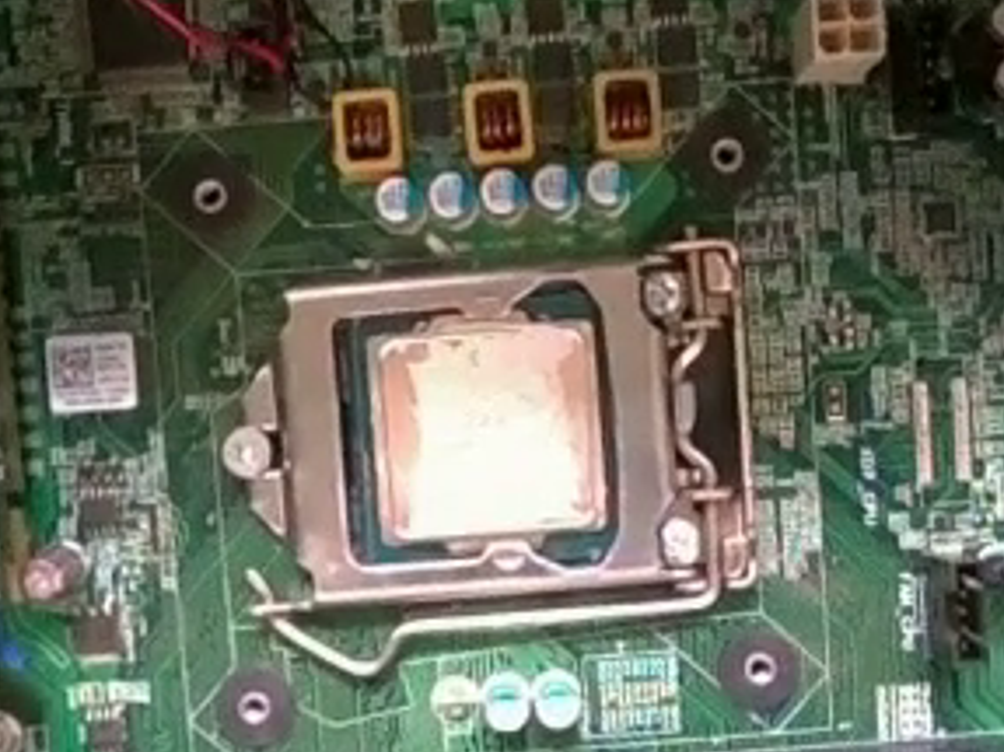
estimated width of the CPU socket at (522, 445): 2 inches
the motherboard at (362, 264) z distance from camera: 8 inches
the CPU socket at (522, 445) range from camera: 8 inches
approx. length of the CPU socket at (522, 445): 3 inches
